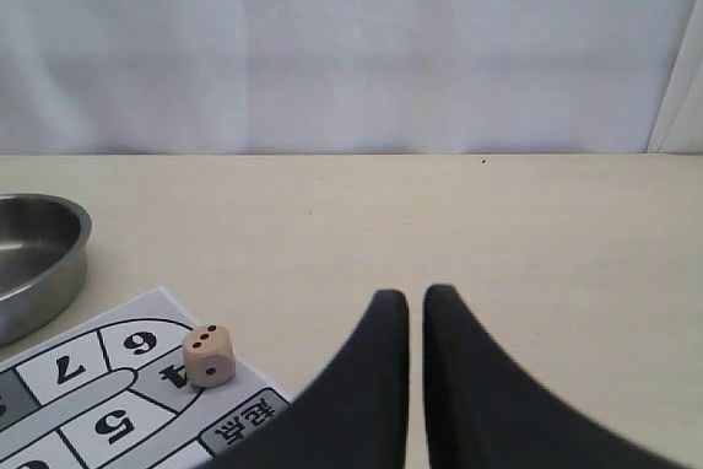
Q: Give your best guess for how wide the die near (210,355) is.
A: about 1.2 in
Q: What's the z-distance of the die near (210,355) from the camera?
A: about 15.1 in
